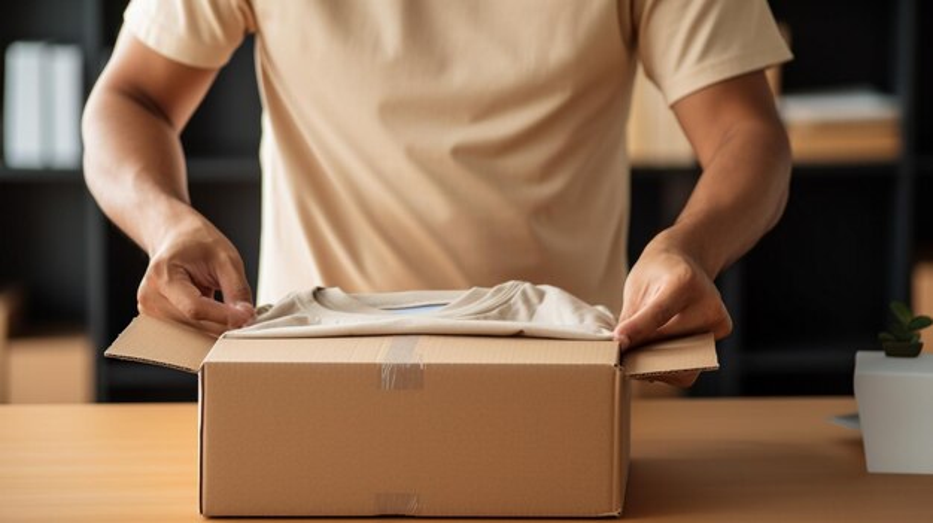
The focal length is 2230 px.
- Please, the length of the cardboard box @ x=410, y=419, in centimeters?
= 44.3
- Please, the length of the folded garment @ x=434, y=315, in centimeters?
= 30.5
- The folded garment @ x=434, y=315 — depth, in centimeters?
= 174.6
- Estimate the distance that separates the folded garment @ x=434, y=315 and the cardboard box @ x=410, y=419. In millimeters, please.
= 151
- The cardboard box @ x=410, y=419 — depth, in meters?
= 1.614
